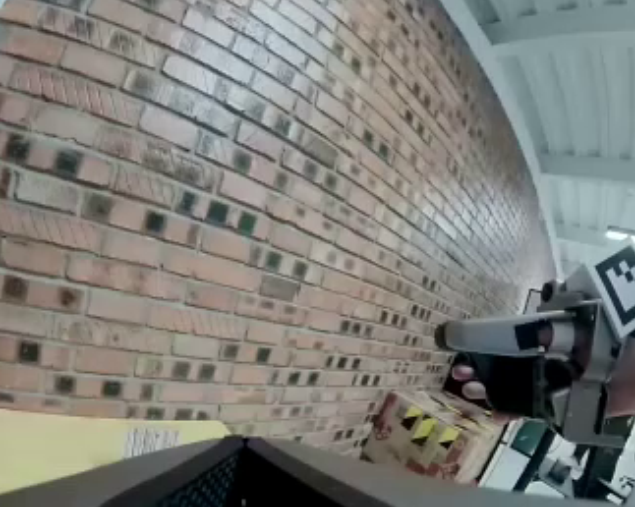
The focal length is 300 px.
Q: Tell me whether pixel 183,59 is closer to the camera than pixel 443,211. True or false?
A: true
Q: Which of pixel 248,342 and pixel 388,75 is the camera farther from? Answer in a sentence.
A: Checking pixel 248,342 against pixel 388,75, the farther from the camera turns out to be pixel 388,75.
Q: Is the gap between the camera and pixel 126,50 smaller than 300 millimetres? True or false?
A: false
Q: Compute the depth of pixel 466,173 in camera coordinates. Give it in mm. A rough figure will do. Answer in a sentence.
A: The depth of pixel 466,173 is 1365 millimetres.
Q: How far off is pixel 230,452 from pixel 466,173? Give it in mm. A rough figure will do. Answer in a sentence.
A: The real-world distance between pixel 466,173 and pixel 230,452 is approximately 1531 millimetres.
Q: Any idea how far pixel 183,59 is from pixel 248,342? Give it in mm. A rough figure will do. Answer in a sentence.
A: Measured in 3D, the distance from pixel 183,59 to pixel 248,342 is 644 millimetres.
Q: If I'm looking through this camera, how far away is pixel 230,452? Give it in mm. A rough figure will do. Answer in a sentence.
A: From where the picture was taken, pixel 230,452 is about 85 millimetres away.
